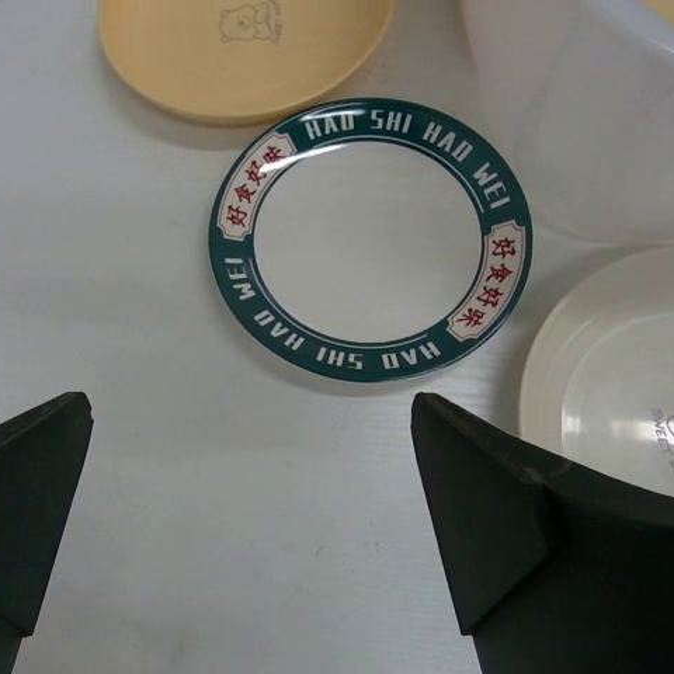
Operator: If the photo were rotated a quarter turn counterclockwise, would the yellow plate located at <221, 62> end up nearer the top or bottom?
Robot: bottom
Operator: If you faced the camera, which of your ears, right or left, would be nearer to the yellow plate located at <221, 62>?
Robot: right
